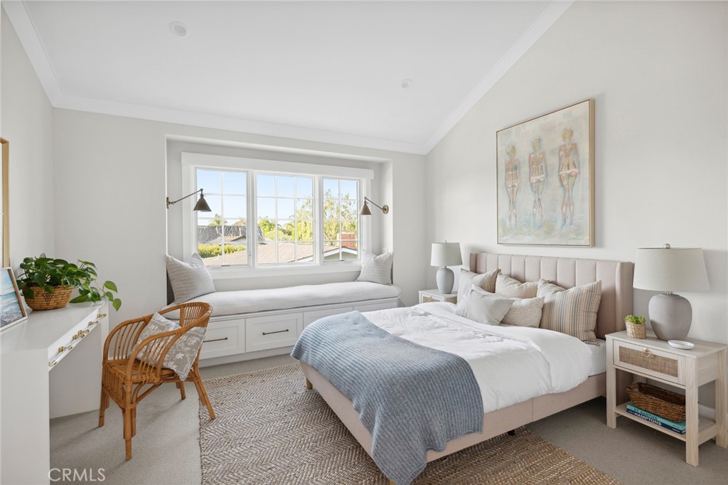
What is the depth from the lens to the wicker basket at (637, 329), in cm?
219.4
